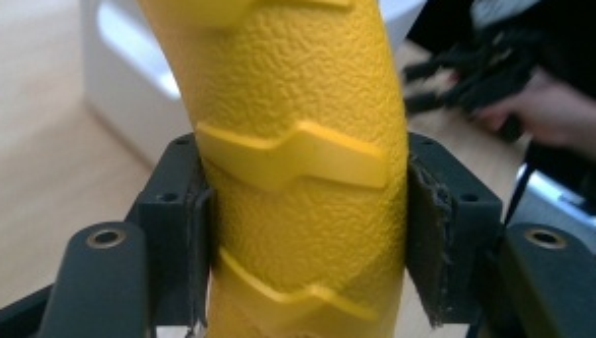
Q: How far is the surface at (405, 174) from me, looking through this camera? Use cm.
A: Around 9.2 centimeters.
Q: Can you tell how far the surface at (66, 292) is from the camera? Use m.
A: Approximately 0.060 meters.
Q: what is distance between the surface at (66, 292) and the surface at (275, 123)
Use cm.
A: It comes to 4.2 centimeters.
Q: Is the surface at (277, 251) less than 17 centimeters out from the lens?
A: yes
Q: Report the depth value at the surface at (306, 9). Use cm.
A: That's 7.3 centimeters.
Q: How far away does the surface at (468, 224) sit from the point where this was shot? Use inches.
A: About 3.1 inches from the camera.
